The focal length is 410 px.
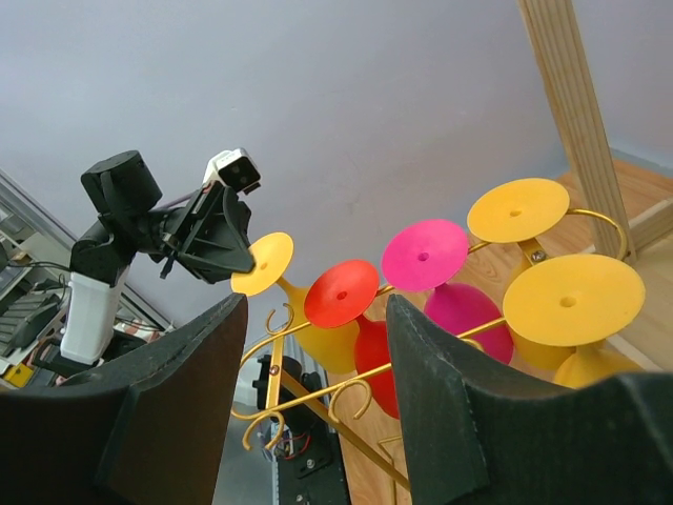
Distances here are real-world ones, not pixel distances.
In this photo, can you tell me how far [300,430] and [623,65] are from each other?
838mm

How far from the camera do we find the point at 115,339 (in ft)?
2.143

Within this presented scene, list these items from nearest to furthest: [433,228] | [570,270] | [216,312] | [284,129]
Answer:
[216,312] → [570,270] → [433,228] → [284,129]

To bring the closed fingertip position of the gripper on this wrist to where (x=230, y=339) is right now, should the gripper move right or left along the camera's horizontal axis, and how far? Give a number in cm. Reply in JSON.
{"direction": "left", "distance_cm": 2.5}

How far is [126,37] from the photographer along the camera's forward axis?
67.7 centimetres

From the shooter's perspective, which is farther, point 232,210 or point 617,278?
point 232,210

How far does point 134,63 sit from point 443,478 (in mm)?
805

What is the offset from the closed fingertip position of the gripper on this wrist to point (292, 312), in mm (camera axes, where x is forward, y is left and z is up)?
(243, 32, -41)

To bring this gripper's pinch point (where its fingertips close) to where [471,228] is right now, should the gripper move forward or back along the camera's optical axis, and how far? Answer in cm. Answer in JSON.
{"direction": "forward", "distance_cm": 18.2}

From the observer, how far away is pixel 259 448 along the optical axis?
75.7cm

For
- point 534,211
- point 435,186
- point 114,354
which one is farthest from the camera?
point 435,186

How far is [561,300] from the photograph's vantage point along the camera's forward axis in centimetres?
24.6

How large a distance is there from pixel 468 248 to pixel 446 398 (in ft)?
0.884

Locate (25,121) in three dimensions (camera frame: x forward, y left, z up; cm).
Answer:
(71.4, 54.3, 22.6)

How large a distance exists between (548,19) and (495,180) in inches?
20.25

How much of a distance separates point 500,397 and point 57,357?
0.687 m

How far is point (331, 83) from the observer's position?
76.2cm

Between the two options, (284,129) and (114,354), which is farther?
(284,129)

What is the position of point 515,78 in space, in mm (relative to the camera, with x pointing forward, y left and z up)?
(809, -364, 341)

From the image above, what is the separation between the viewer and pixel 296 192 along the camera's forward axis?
2.801 feet

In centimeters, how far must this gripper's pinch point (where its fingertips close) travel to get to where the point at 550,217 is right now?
22.1

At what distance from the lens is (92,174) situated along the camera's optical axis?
1.478ft

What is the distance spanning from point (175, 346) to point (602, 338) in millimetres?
211

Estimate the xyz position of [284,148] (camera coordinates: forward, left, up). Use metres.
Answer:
(0.806, 0.097, 0.198)

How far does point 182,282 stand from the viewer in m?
0.912

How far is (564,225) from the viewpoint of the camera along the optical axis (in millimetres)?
751

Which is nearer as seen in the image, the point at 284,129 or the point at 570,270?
the point at 570,270
